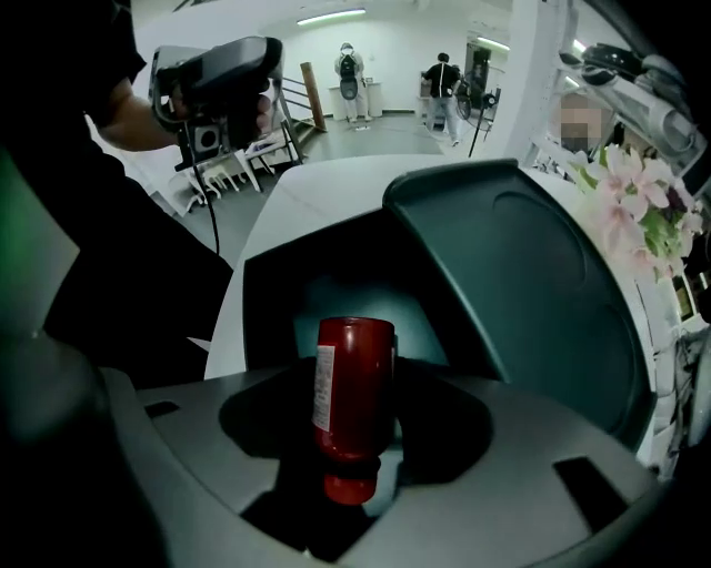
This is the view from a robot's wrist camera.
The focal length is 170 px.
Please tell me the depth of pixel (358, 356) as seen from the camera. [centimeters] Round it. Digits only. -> 7
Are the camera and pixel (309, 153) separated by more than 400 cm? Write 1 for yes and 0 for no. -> 0
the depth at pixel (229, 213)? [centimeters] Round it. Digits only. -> 155
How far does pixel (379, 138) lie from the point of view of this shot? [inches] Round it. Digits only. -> 81
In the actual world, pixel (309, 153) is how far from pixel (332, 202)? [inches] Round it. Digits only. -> 99
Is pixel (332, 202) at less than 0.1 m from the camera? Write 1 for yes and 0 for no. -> 0
